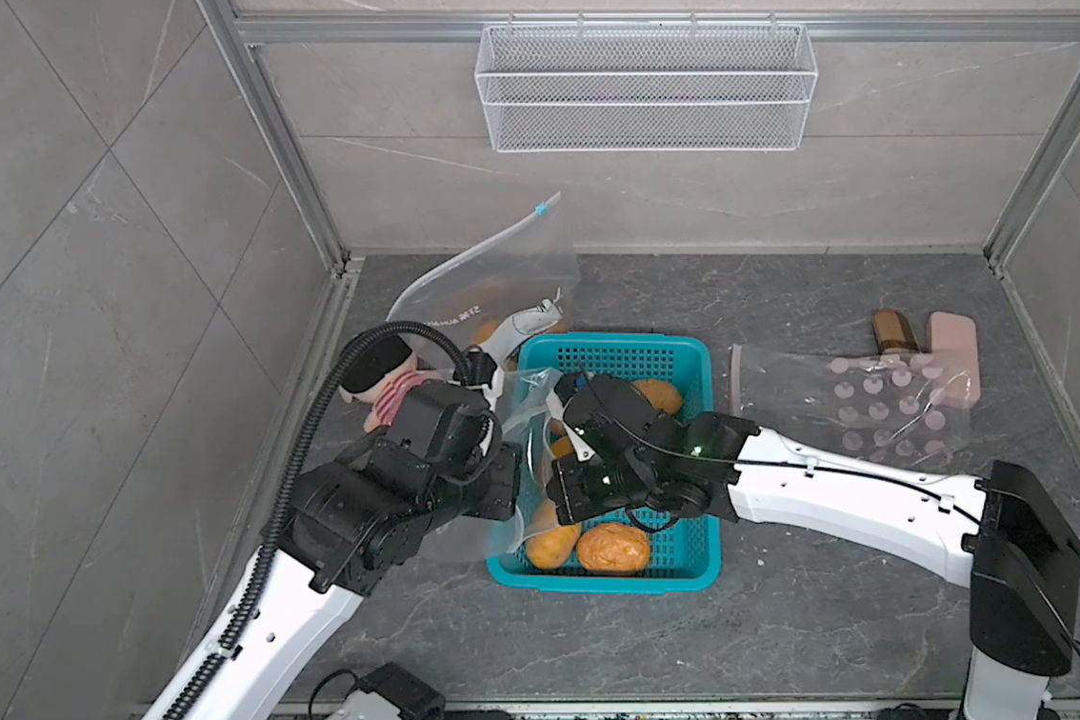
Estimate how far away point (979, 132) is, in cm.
108.2
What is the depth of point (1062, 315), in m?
1.13
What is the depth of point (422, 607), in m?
0.85
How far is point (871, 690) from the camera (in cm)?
79.6
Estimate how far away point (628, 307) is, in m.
1.16
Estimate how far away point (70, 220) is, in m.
0.69
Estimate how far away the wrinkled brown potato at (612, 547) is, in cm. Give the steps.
Edge pixels: (574, 547), (650, 547)
Real size ≈ 9.3 cm
Size in pixels = 650 - 574 = 76 px
Focal length ≈ 690 px
Distance from the camera = focal length × real size / size in pixels = 690 × 9.3 / 76 = 84.4 cm
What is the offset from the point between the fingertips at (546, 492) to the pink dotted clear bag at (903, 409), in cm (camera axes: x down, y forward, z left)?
-7.0, 17.2, -46.7
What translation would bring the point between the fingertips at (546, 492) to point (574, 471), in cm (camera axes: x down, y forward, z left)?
-4.3, -8.5, -4.0
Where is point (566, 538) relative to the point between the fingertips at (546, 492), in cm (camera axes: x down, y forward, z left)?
7.6, 7.7, -1.5
